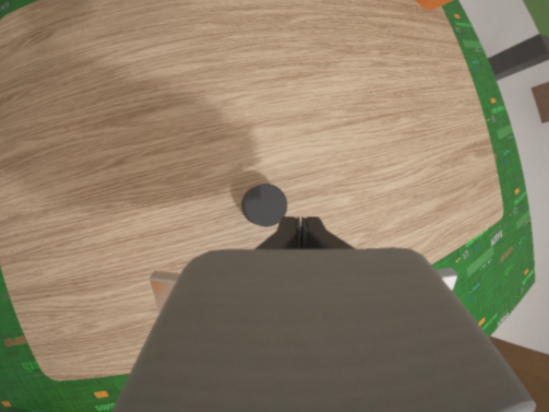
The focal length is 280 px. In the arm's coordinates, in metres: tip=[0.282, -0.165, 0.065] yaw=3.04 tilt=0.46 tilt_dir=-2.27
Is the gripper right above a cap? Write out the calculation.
Cap: at (264, 204)
Going straight down, the gripper lands at: (267, 224)
Offset right in the picture ≈ -0.007 m
Offset up in the picture ≈ 0.016 m
Picture right, in the arm's axes = (cos(yaw), sin(yaw)) = (cos(3.04), sin(3.04)) = (-0.995, 0.101)
Picture up, in the arm's axes = (-sin(yaw), cos(yaw)) = (-0.101, -0.995)
Move = offset right × picture right + offset up × picture up = -0.007 × (-0.995, 0.101) + 0.016 × (-0.101, -0.995) = (0.005, -0.017) m
New position = tip + move = (0.282, -0.165) + (0.005, -0.017) = (0.287, -0.182) m
Length of the move = √(0.005² + (-0.017)²) = 0.018 m
Lined up (within 0.02 m)? 0.018 < 0.02, so yes
